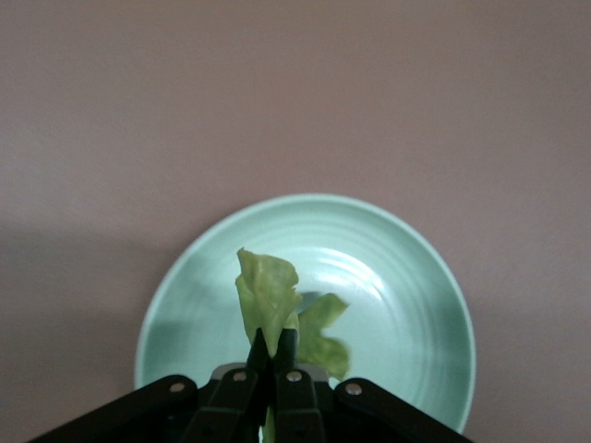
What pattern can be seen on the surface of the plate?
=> faint concentric rings
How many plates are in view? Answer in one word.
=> One
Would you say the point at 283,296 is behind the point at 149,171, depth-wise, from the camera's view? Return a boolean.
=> False
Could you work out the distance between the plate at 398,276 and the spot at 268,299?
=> 10.8 cm.
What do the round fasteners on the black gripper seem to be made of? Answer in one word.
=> Metal
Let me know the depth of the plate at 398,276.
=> 21.4 cm.
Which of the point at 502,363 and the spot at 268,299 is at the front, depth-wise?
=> The spot at 268,299.
